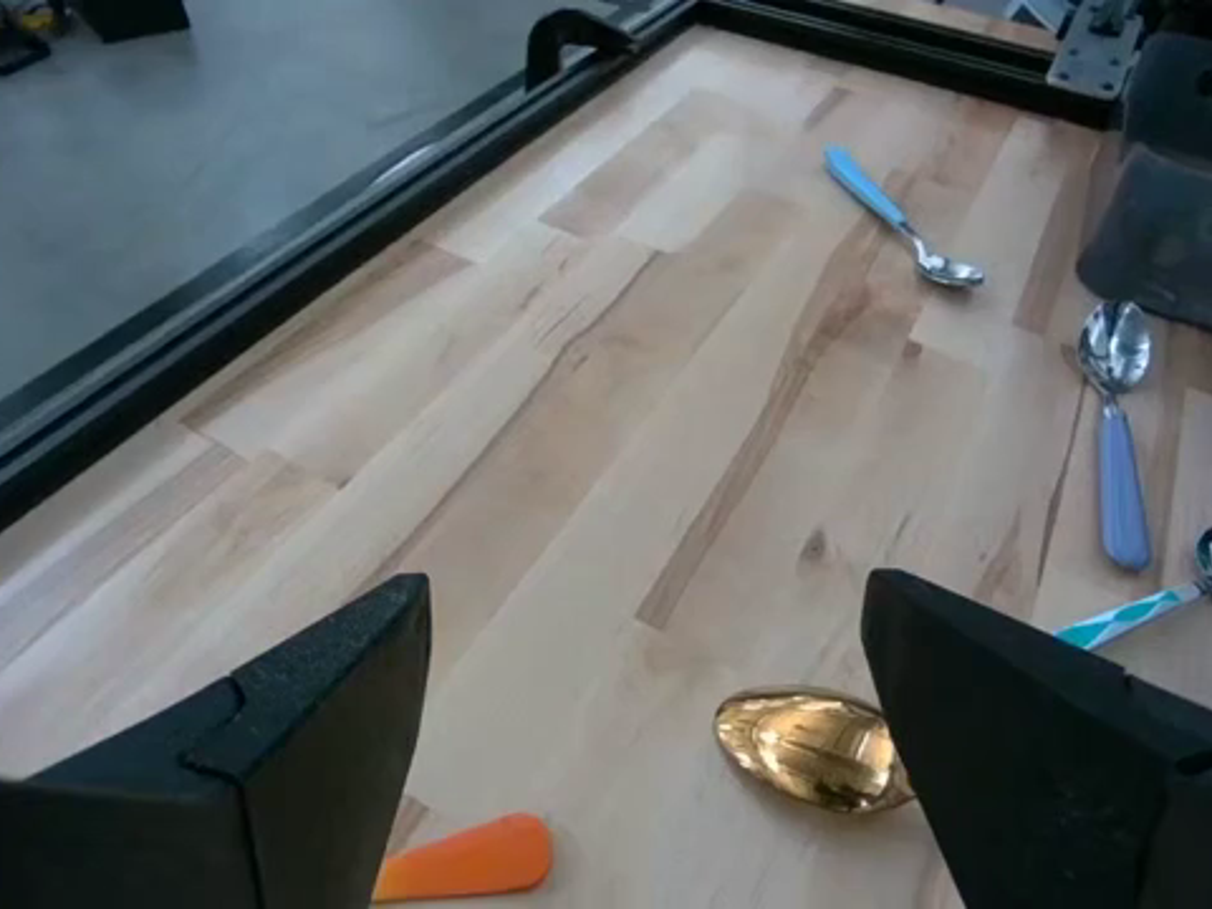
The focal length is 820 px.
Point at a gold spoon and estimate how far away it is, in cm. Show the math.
Pixel: (801, 733)
Edges: (800, 799), (835, 694)
Apparent size = √((835 − 800)² + (799 − 694)²) = 111 px
Physical size ≈ 3.8 cm
Distance from the camera = focal length × physical size ÷ apparent size = 820 × 3.8 ÷ 111 = 28.1 cm
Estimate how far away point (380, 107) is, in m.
2.54
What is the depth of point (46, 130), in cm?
239.4
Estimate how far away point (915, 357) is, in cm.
41.7
